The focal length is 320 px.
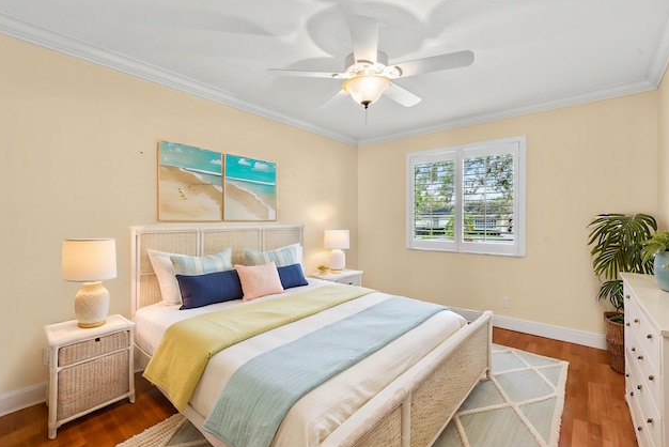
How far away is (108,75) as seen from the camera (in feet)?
8.38

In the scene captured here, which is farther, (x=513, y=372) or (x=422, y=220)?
(x=422, y=220)

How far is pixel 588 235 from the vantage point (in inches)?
128

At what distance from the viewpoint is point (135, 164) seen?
2.71m

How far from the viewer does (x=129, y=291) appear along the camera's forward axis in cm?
268

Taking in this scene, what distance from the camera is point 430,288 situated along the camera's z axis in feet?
14.4

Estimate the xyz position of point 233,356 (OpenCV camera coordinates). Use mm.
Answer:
(-544, 715, 1686)

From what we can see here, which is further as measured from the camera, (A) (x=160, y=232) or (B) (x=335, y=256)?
(B) (x=335, y=256)

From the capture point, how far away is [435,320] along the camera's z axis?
2318 mm

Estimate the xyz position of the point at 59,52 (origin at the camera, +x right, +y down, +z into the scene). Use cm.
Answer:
(-204, -126, 232)

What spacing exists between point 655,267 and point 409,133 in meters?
3.14

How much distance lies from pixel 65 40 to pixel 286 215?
2.52m

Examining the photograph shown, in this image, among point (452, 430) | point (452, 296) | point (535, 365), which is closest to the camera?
point (452, 430)

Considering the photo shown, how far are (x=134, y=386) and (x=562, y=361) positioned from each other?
11.9ft

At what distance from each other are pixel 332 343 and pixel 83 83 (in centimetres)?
270

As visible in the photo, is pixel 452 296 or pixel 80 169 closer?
pixel 80 169

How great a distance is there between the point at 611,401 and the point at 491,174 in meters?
2.45

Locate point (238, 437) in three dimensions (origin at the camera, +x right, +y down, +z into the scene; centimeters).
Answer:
(-43, 95, 139)

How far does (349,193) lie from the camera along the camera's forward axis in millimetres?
5012

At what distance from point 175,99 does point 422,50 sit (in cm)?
224

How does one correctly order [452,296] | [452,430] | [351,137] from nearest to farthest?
[452,430] < [452,296] < [351,137]

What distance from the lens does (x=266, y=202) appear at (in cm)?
375

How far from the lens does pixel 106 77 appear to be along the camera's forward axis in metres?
2.54
